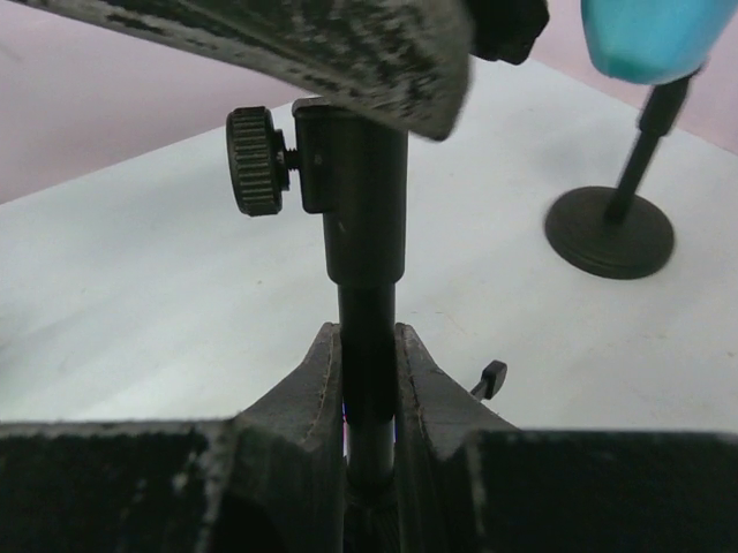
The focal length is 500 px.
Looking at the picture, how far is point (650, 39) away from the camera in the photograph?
0.216 feet

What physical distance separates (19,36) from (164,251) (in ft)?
0.859

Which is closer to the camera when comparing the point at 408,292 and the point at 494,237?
the point at 408,292

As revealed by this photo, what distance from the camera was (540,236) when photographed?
44.6cm

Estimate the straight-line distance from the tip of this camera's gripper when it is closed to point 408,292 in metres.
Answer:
0.259

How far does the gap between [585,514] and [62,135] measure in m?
0.653

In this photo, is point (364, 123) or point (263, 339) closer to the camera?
point (364, 123)

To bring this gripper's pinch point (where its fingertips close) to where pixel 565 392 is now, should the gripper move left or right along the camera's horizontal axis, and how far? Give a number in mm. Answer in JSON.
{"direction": "right", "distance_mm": 135}

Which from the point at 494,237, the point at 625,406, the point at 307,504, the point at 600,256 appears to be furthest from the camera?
the point at 494,237

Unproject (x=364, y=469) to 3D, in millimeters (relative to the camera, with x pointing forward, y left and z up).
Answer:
(128, 1, -50)

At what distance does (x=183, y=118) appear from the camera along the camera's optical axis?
0.618 metres

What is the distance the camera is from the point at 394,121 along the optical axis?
0.225ft

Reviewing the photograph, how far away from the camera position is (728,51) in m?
0.513

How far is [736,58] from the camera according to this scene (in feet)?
1.671

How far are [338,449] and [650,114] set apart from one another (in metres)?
0.364

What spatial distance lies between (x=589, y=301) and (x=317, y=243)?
23.5 cm

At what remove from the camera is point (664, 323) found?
1.238 ft

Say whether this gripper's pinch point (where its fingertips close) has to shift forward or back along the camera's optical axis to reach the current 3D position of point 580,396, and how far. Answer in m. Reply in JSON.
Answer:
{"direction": "forward", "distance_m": 0.189}

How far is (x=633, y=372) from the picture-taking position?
349mm

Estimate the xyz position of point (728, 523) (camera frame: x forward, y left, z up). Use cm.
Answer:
(3.0, -2.2, -1.5)

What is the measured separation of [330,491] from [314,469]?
2.5 centimetres

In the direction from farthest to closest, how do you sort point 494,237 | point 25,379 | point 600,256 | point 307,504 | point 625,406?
point 494,237 → point 600,256 → point 25,379 → point 625,406 → point 307,504

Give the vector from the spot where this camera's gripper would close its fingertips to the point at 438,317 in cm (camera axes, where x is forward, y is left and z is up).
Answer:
(23.9, -5.4, -1.4)

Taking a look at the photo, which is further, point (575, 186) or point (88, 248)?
point (575, 186)

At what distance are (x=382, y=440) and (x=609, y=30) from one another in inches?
3.94

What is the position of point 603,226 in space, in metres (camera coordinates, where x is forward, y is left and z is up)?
(0.430, -0.205, 0.044)

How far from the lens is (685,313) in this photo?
38.2cm
